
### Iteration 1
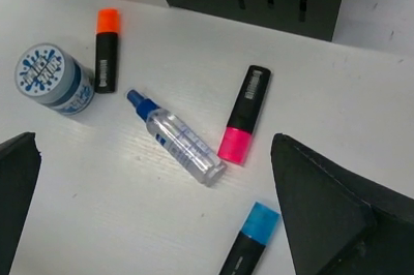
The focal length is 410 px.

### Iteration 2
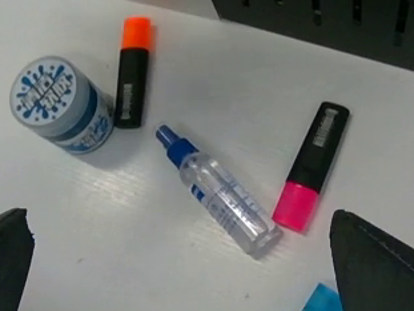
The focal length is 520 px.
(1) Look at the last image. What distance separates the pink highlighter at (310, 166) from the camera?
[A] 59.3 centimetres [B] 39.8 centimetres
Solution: [B] 39.8 centimetres
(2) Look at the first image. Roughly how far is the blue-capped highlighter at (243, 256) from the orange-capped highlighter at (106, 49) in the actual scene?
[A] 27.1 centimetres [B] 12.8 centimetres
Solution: [A] 27.1 centimetres
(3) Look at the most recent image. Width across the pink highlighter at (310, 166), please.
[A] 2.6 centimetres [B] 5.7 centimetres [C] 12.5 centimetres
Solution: [A] 2.6 centimetres
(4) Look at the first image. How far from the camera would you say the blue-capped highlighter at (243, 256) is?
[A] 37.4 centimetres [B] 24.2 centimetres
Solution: [A] 37.4 centimetres
